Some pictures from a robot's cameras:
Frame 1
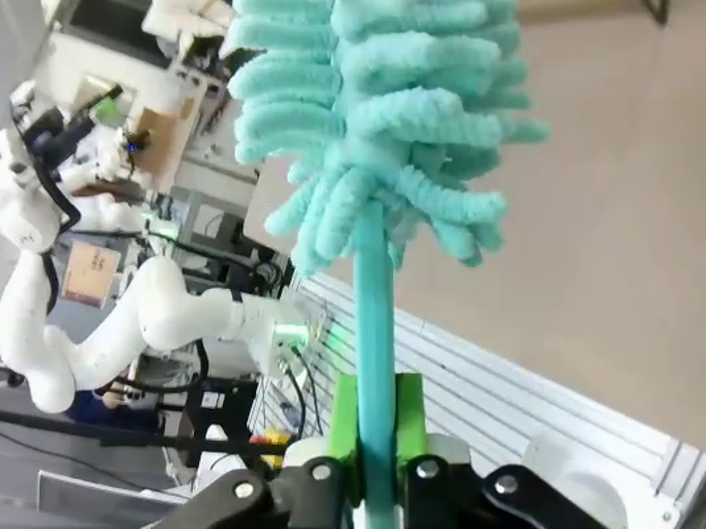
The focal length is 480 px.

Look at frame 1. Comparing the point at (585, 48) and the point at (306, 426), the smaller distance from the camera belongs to the point at (585, 48).
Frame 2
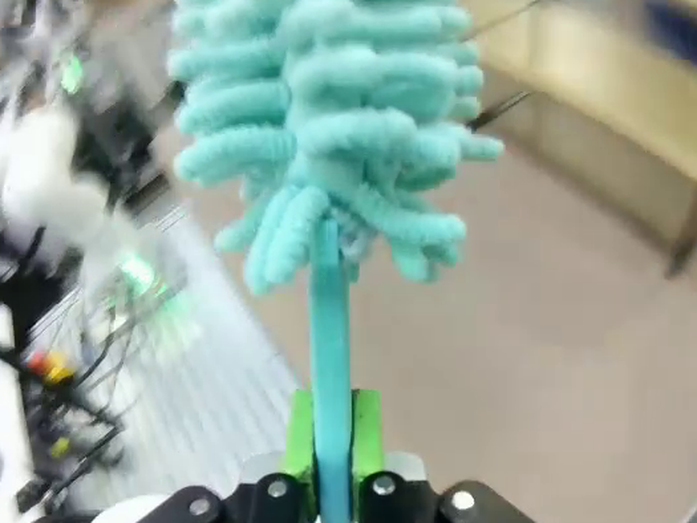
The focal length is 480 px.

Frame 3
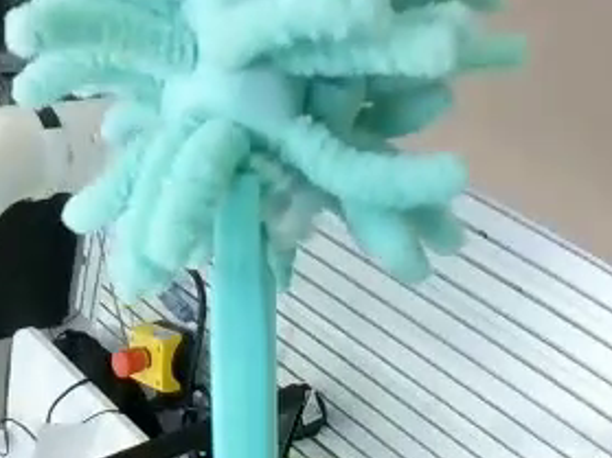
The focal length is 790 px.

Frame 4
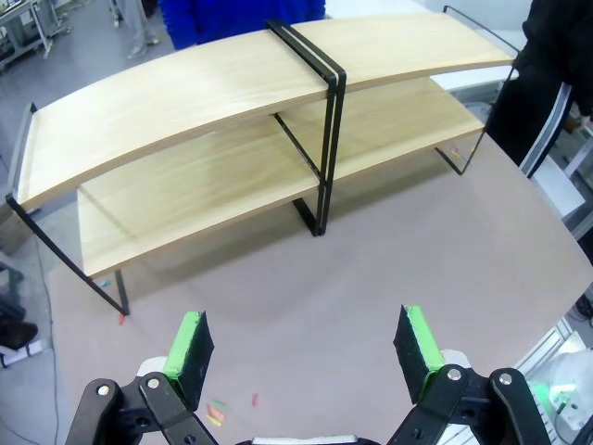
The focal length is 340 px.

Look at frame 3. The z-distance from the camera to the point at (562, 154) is 55 cm.
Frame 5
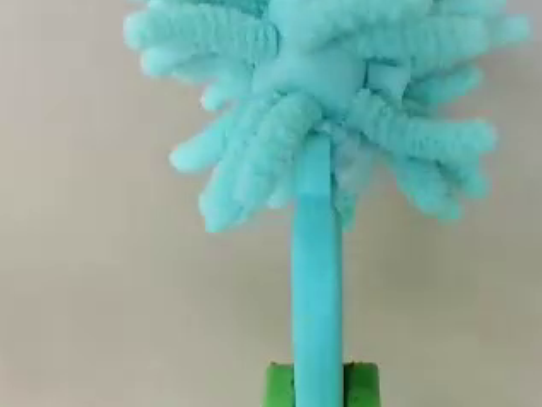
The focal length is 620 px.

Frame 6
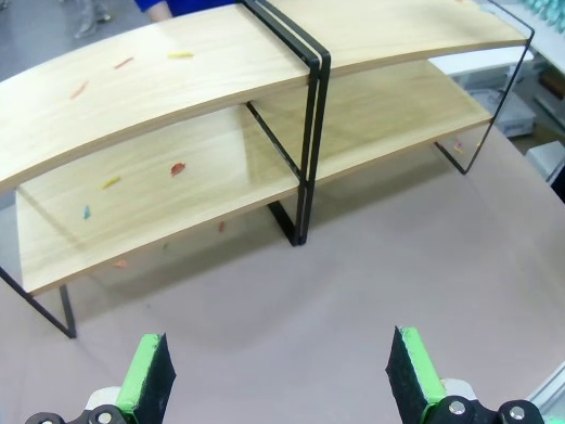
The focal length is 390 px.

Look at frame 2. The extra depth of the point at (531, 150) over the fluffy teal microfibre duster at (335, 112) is 60 cm.
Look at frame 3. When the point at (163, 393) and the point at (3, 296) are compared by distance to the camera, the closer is the point at (163, 393).
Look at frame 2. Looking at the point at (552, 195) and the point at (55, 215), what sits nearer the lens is the point at (552, 195).
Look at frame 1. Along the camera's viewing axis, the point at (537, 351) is 48 cm out.
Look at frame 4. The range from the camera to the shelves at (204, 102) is 37 cm.
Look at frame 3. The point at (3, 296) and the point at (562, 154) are 219 cm apart.
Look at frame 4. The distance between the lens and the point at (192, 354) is 11 cm.
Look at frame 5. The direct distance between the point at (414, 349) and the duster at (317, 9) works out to 21 cm.
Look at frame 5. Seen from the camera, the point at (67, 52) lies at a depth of 29 cm.
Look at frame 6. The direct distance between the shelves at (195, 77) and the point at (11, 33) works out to 323 cm.
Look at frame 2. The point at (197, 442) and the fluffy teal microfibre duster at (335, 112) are 75 cm apart.
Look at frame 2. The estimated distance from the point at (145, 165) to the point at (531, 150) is 221 cm.
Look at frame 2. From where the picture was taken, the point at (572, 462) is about 43 cm away.
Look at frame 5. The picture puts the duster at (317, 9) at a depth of 10 cm.
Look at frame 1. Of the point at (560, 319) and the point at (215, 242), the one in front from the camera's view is the point at (560, 319).
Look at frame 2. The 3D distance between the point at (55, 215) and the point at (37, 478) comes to 48 cm.
